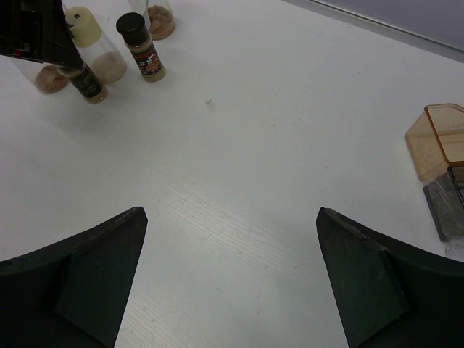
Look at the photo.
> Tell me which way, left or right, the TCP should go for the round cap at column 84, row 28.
Left.
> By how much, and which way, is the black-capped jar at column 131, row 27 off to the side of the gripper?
Left by 13.6 cm.
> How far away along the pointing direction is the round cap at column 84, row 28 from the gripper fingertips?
32.9 cm.
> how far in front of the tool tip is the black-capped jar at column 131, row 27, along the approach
31.9 cm.
